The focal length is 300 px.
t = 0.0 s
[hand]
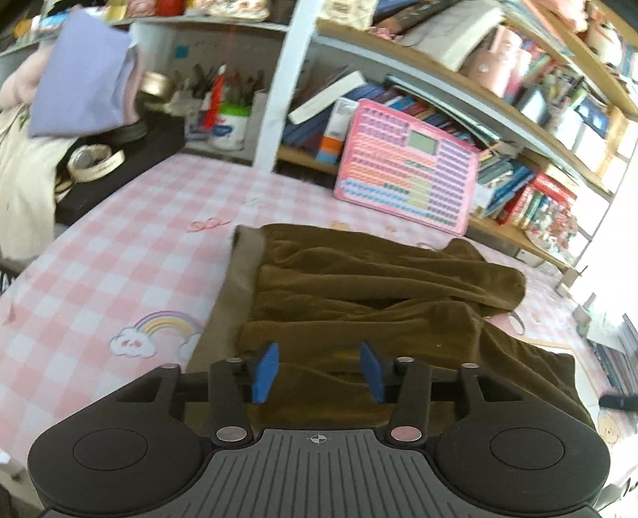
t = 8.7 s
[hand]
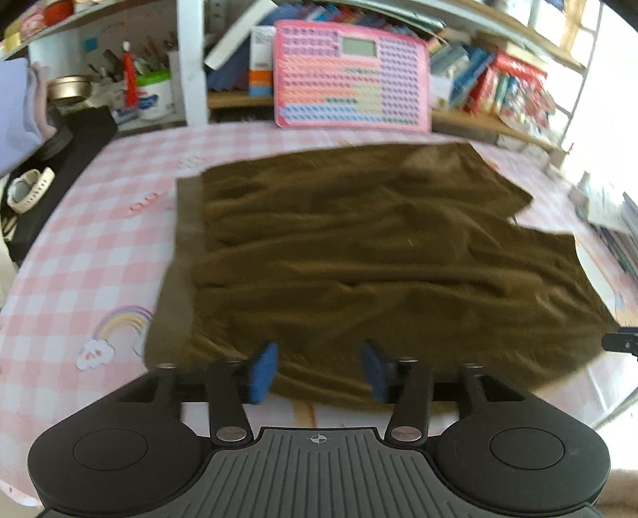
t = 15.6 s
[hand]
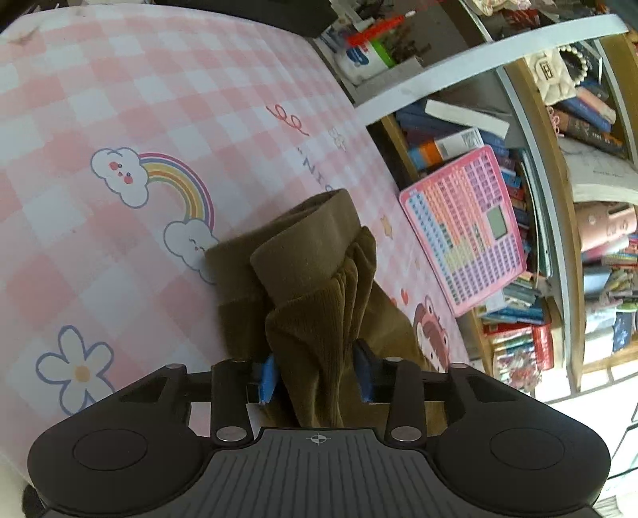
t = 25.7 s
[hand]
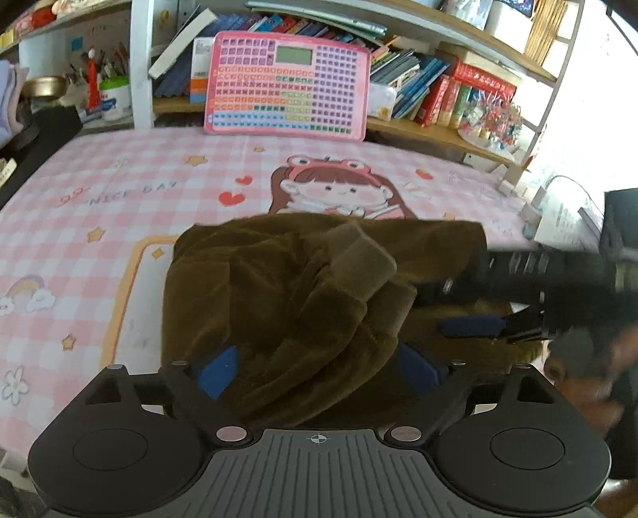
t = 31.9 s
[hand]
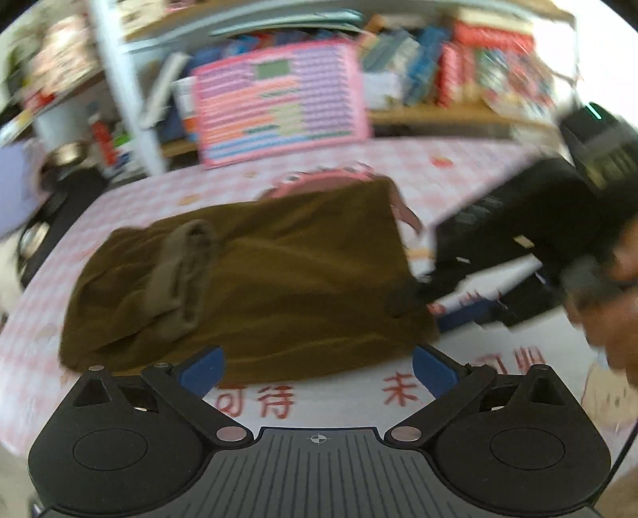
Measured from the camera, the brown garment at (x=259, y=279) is 254 mm away.
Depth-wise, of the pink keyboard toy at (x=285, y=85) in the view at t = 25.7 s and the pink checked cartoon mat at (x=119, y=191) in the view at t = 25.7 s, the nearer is the pink checked cartoon mat.
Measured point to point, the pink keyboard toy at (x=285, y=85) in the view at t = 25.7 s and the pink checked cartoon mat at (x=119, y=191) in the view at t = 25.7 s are 356 mm apart.
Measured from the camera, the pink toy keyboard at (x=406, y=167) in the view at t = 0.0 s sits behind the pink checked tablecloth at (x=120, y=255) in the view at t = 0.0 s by 290 mm.
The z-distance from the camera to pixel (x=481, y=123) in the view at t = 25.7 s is 594 mm.
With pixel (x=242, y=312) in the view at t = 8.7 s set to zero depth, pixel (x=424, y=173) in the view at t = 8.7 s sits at 150 mm.
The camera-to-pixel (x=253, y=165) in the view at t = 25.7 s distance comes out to 425 mm.
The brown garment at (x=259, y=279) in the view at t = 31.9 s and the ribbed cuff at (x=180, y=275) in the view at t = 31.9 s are 72 mm apart.
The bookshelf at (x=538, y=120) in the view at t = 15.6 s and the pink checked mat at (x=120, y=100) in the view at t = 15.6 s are 625 mm apart.
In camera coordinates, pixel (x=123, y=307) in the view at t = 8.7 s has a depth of 221 mm.
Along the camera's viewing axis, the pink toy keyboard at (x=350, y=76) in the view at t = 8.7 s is 459 mm out.
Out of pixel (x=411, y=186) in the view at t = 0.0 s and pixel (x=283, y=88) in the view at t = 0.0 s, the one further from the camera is pixel (x=411, y=186) in the view at t = 0.0 s.
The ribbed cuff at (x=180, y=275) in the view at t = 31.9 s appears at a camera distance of 240 mm.
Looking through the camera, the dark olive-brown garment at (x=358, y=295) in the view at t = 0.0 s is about 292 mm away.
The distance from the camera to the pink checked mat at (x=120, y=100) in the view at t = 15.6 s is 131 mm.
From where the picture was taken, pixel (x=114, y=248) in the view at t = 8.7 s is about 264 mm away.
